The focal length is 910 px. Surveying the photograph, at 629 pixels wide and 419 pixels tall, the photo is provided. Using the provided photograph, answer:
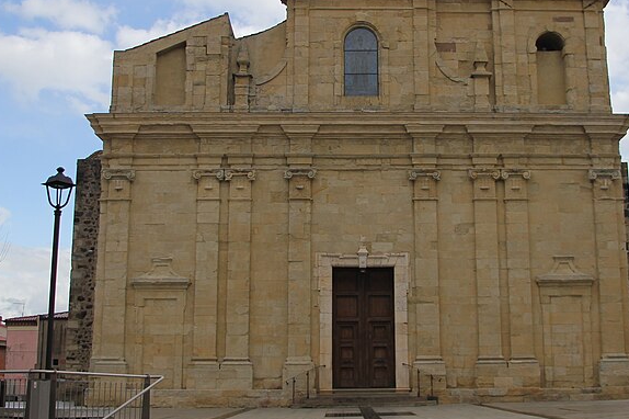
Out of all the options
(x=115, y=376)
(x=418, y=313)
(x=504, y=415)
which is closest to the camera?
(x=115, y=376)

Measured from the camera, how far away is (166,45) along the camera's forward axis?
80.6 feet

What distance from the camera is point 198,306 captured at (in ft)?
76.0

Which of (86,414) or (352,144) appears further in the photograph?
(352,144)

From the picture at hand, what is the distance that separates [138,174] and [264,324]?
16.9 feet

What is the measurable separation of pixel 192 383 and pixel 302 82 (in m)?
8.31

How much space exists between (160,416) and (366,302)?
6.19 metres

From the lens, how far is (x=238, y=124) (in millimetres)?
23875

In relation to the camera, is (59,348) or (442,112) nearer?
(442,112)

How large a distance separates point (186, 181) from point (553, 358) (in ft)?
34.4

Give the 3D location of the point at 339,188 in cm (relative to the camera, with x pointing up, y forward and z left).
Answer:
(57, 2382, -66)

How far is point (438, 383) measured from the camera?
22.5 m

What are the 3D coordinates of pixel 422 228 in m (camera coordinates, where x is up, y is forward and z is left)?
(-0.49, 23.43, -2.81)

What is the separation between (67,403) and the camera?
13.9m

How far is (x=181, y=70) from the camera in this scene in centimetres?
2475

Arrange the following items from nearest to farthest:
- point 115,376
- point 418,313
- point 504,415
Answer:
point 115,376
point 504,415
point 418,313

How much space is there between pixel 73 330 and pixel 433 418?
1140 cm

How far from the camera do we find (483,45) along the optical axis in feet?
81.2

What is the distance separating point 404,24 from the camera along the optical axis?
80.9ft

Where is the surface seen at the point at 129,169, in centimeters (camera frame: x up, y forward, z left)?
(106, 2396, 482)

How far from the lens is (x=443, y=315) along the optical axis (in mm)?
23076

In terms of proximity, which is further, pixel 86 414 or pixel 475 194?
pixel 475 194

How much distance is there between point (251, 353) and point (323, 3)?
961cm
